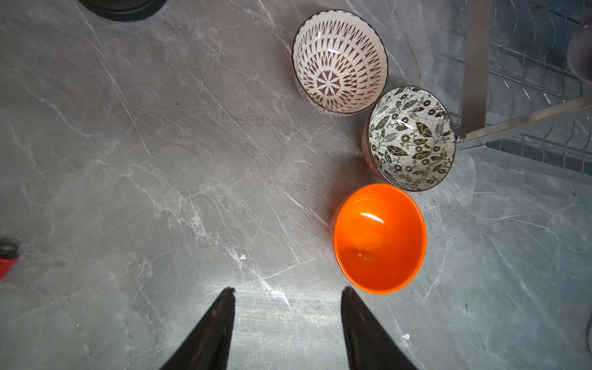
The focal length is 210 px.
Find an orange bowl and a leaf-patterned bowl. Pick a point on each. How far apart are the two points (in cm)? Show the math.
Orange bowl: pixel (377, 224), depth ≈ 26.2 cm
Leaf-patterned bowl: pixel (408, 133), depth ≈ 28.7 cm
Gap across the image ≈ 12.5 cm
Depth gap = 28.7 - 26.2 = 2.5 cm
Distance = √(gap across the image² + depth gap²) = √(12.5² + 2.5²) = 12.7 cm
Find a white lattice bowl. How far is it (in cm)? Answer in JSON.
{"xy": [340, 62], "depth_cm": 27.4}
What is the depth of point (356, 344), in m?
0.077
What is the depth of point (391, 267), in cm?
24.4
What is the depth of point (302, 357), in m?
0.259
